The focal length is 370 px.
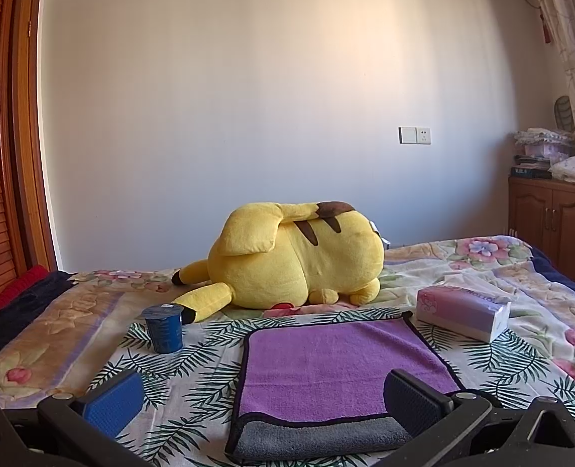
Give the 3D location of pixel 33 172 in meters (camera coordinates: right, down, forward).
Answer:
(-1.192, -0.333, 1.474)

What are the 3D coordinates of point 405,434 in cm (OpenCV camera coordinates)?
(11.4, 18.4, 30.3)

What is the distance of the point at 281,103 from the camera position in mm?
1615

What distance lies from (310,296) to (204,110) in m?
1.17

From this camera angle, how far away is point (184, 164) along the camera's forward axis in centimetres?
163.3

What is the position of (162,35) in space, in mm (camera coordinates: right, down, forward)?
(-562, -954, 1516)

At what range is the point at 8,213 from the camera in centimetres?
70.8

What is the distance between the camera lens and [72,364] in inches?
19.22

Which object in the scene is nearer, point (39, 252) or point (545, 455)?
point (545, 455)

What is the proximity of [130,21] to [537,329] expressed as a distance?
1935 mm

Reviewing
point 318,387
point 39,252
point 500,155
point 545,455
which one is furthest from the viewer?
point 500,155

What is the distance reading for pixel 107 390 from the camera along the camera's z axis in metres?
0.10

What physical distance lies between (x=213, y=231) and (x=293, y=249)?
1.02m

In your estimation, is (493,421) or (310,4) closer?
(493,421)

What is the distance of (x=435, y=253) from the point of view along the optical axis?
100.5cm

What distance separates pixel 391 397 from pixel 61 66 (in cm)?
201.9

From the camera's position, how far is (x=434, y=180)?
170.8 centimetres

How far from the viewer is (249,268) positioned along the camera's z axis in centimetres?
70.0

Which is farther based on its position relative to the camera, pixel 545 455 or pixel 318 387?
pixel 318 387

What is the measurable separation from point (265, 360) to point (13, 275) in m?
0.67

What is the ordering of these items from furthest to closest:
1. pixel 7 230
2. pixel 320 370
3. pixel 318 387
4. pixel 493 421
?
pixel 7 230, pixel 320 370, pixel 318 387, pixel 493 421

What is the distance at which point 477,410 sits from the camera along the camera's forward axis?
79mm

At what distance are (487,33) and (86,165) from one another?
215.0cm
